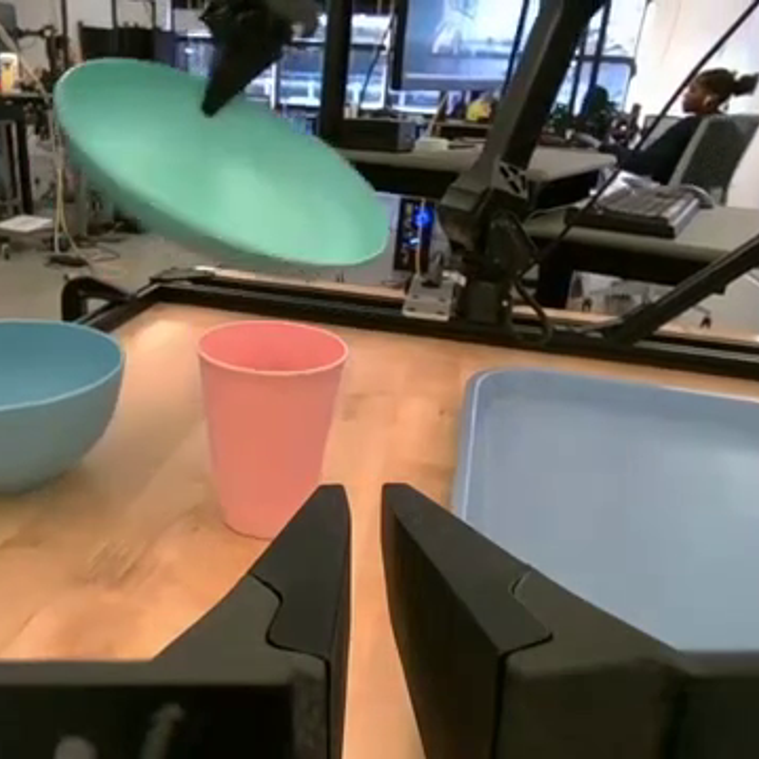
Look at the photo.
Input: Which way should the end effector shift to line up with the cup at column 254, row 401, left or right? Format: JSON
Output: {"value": "left"}
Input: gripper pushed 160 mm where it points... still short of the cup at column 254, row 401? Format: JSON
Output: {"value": true}
